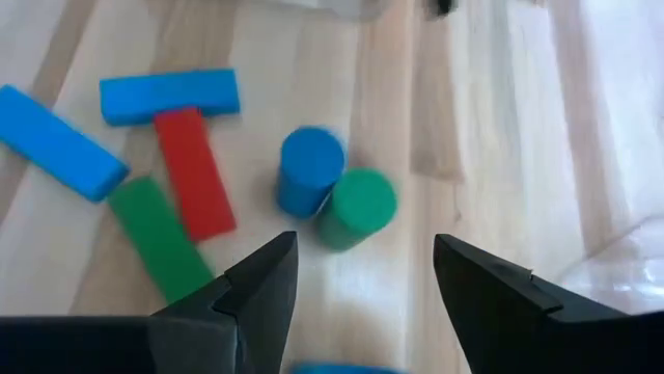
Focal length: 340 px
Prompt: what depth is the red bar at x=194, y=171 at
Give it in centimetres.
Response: 18.4 cm

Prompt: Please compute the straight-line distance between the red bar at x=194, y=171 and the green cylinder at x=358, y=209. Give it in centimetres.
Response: 9.8 cm

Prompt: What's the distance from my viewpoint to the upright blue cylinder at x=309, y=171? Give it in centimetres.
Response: 14.8 cm

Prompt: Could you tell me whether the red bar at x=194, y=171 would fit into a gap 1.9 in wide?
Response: Yes

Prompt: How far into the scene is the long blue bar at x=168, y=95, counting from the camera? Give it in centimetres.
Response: 19.5 cm

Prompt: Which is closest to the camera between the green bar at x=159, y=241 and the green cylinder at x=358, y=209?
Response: The green cylinder

